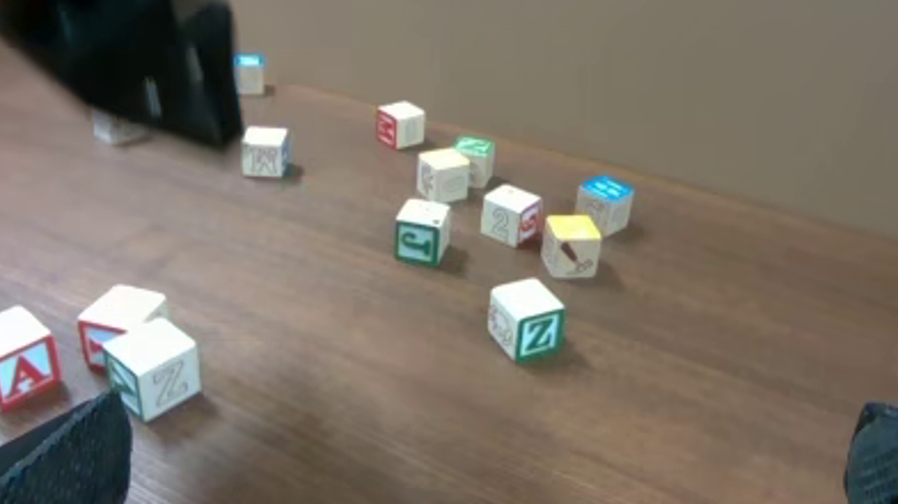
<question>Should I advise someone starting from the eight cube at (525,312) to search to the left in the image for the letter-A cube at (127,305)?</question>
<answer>yes</answer>
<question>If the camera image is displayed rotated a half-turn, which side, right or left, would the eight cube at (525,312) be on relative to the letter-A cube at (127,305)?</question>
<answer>left</answer>
